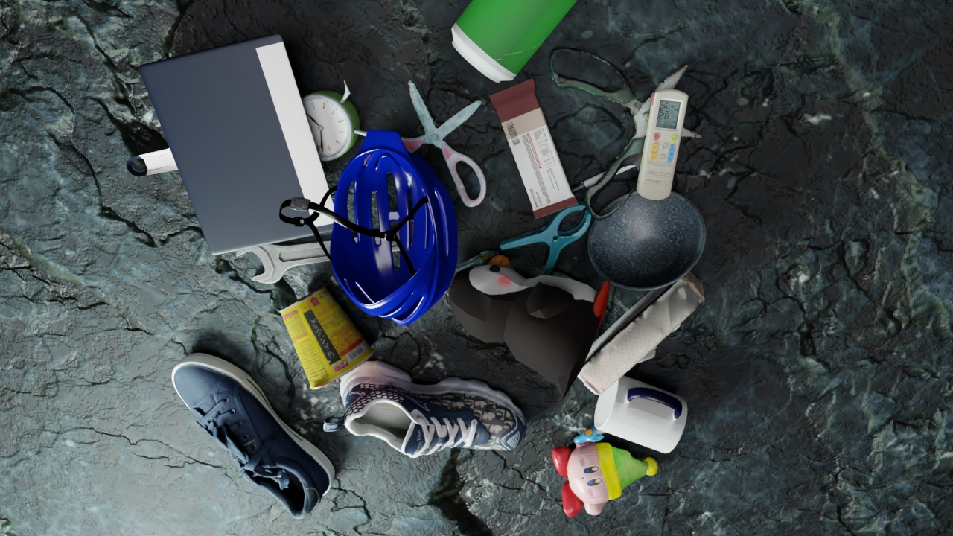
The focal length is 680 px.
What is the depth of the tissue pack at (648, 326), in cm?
85.8
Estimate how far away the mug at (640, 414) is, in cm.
89.4
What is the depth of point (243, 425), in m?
0.912
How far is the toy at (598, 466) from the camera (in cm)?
96.3
